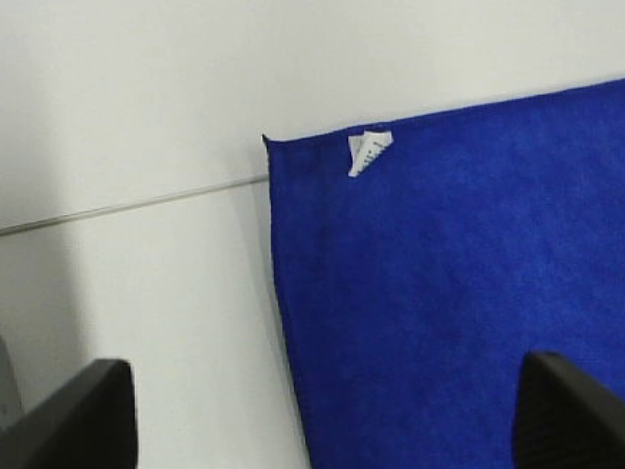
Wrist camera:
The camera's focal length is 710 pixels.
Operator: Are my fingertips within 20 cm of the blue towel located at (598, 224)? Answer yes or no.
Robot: no
